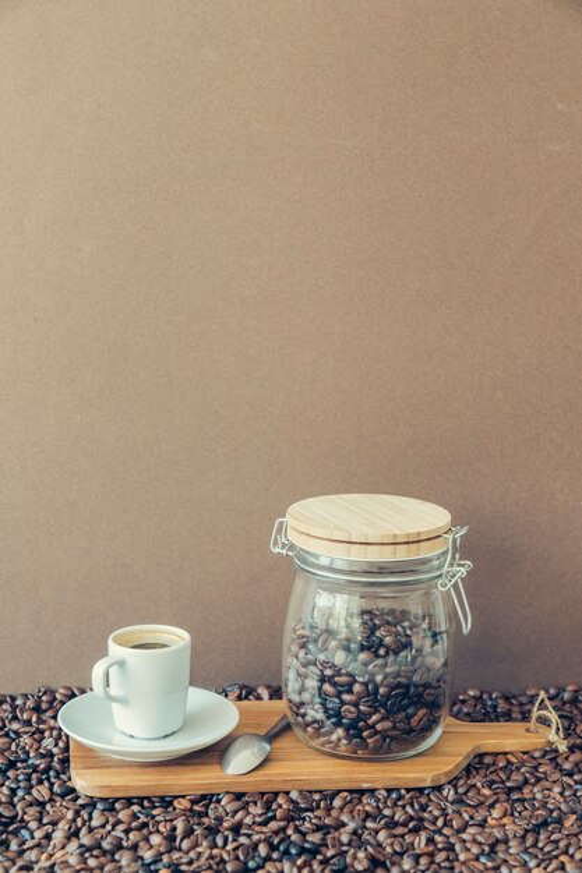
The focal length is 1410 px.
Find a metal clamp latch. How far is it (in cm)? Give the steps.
Position in the image: (457, 578)
Opposite edges: (452, 527), (465, 635)
Span in pixels = sqrt((465 - 452)**2 + (635 - 527)**2) = 109 px
True span ~ 7.4 cm
Distance = focal length * true span / span in pixels = 1410 * 7.4 / 109 = 95.7 cm
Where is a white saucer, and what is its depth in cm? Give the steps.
Position in the image: (133, 749)
Opposite edges: (63, 730), (237, 723)
Span in pixels = sqrt((237 - 63)**2 + (730 - 723)**2) = 174 px
True span ~ 11.7 cm
Distance = focal length * true span / span in pixels = 1410 * 11.7 / 174 = 94.8 cm
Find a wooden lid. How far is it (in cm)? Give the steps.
Position in the image: (367, 526)
Opposite edges: (288, 523), (448, 529)
Span in pixels = sqrt((448 - 288)**2 + (529 - 523)**2) = 160 px
True span ~ 10.4 cm
Distance = focal length * true span / span in pixels = 1410 * 10.4 / 160 = 91.7 cm
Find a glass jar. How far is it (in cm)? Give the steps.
Position in the image: (371, 624)
Opposite edges: (369, 757), (371, 495)
Span in pixels = sqrt((371 - 369)**2 + (757 - 495)**2) = 262 px
True span ~ 17.2 cm
Distance = focal length * true span / span in pixels = 1410 * 17.2 / 262 = 92.6 cm
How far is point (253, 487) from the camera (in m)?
1.034
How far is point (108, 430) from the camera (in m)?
1.024
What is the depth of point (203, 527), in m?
1.036
